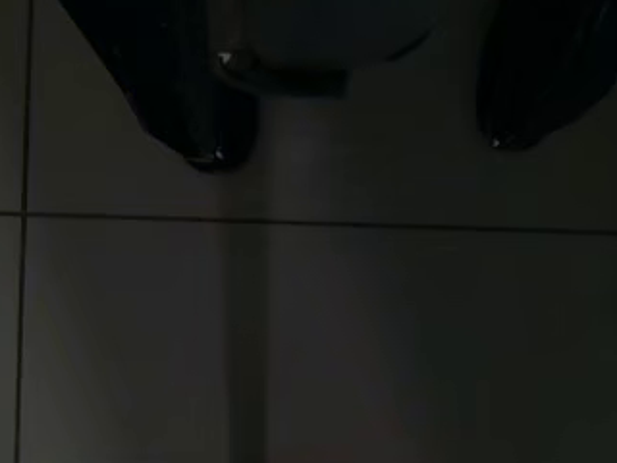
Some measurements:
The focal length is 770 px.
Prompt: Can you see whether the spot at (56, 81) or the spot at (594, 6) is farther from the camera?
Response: The spot at (56, 81)

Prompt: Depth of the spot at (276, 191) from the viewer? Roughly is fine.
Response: 640 millimeters

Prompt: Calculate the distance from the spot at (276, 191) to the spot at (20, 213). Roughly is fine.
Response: 208 millimeters

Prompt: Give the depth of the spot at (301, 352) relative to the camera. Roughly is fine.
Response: 645 millimeters

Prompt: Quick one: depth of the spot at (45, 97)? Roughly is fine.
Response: 607 millimeters

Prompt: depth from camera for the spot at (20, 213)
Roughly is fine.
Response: 606 millimeters

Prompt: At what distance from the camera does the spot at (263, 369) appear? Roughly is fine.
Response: 638 millimeters

